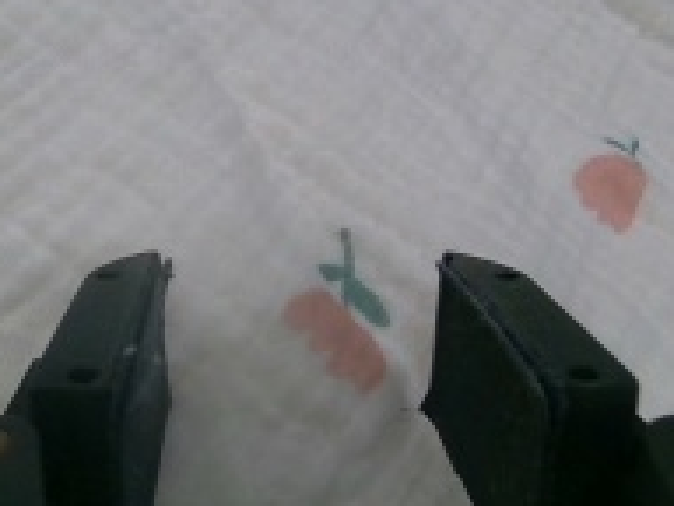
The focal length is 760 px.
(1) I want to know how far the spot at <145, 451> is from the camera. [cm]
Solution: 7.8 centimeters
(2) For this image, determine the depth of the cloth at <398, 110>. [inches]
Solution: 6.0 inches
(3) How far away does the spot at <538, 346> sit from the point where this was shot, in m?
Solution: 0.080 meters
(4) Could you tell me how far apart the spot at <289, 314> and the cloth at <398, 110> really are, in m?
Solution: 0.051 meters
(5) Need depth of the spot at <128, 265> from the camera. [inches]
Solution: 3.6 inches
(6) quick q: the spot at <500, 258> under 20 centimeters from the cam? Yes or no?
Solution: Yes
